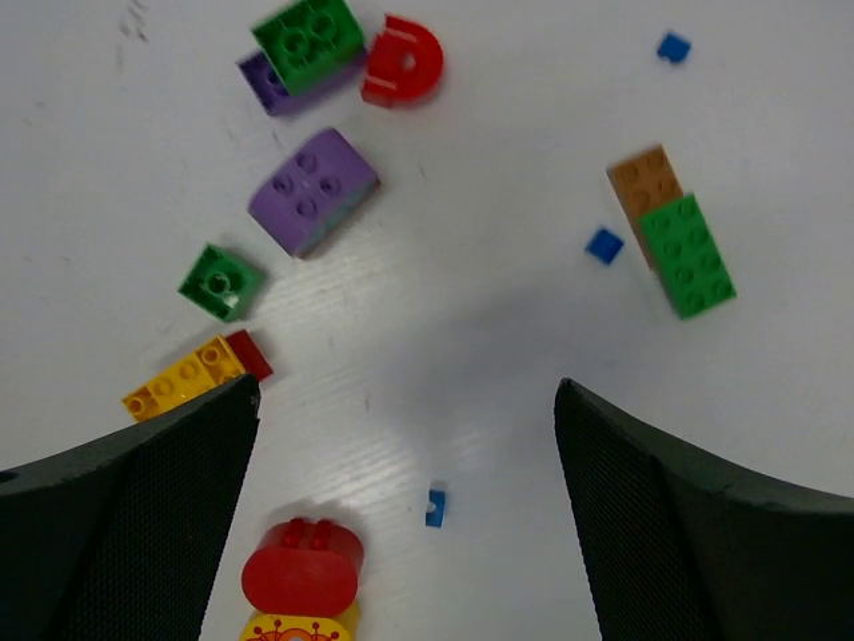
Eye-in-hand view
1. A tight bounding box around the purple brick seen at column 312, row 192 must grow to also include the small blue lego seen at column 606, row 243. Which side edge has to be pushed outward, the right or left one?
right
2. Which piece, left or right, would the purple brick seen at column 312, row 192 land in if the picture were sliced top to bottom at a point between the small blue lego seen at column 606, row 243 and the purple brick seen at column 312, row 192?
left
